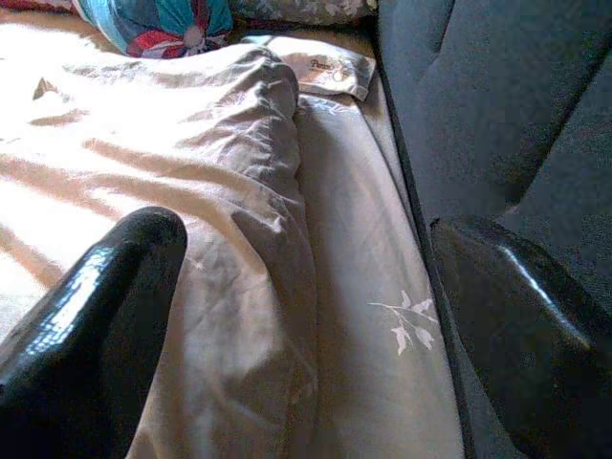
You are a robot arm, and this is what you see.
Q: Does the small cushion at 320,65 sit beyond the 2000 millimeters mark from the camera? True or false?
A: False
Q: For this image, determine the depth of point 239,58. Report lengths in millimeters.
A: ~540 millimeters
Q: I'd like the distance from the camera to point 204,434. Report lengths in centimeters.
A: ~21.8 centimeters
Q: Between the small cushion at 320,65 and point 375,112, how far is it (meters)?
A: ~0.137 meters
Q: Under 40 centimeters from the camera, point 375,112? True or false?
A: False
